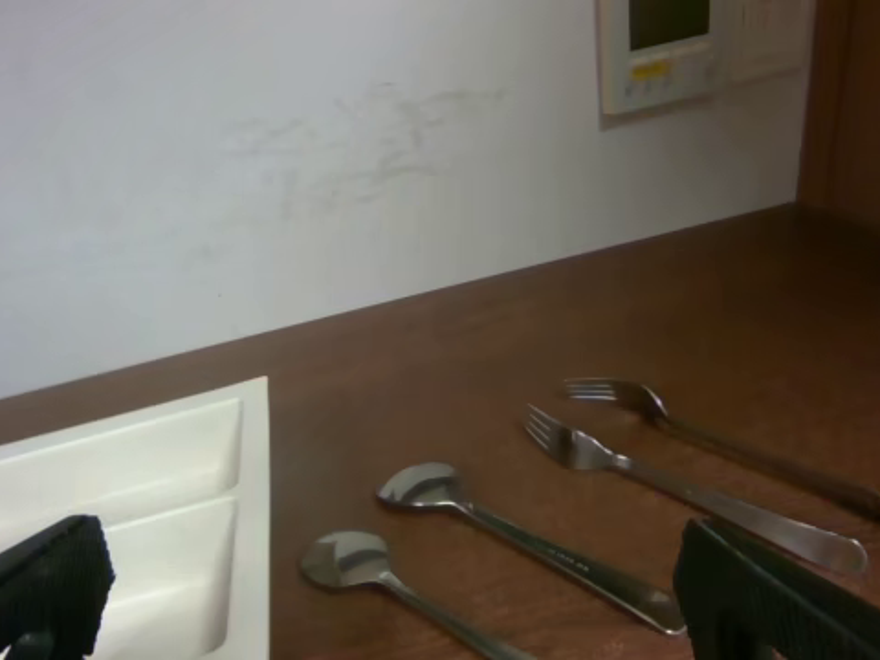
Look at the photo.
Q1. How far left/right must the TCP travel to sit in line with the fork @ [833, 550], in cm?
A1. Right: 20.9 centimeters

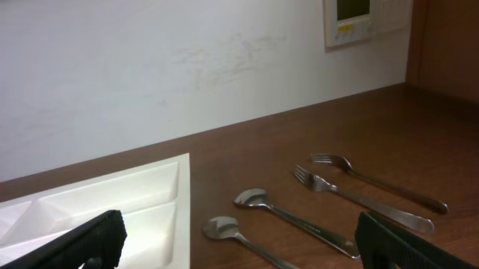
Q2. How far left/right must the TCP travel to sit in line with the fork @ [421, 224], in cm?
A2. Right: 21.0 centimeters

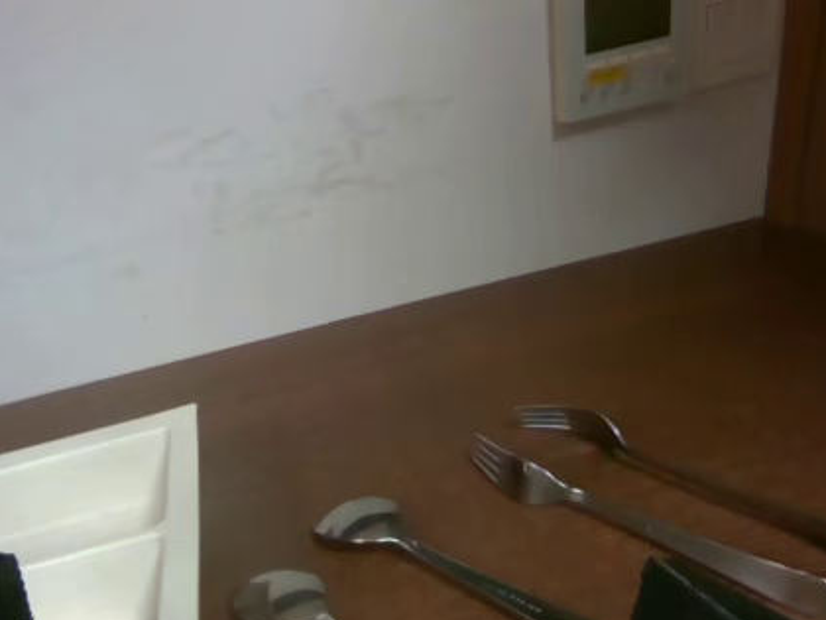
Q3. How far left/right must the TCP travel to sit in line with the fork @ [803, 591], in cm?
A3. Right: 20.9 centimeters

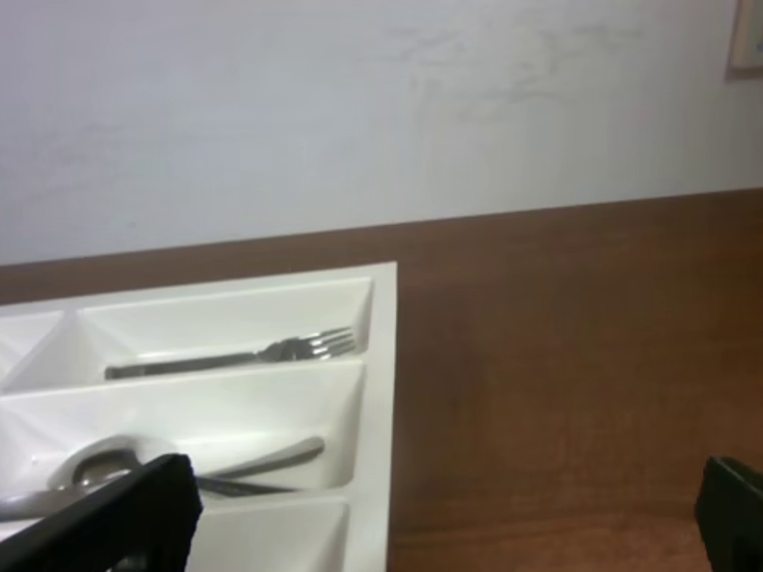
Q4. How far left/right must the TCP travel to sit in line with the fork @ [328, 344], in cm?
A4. Left: 9.2 centimeters

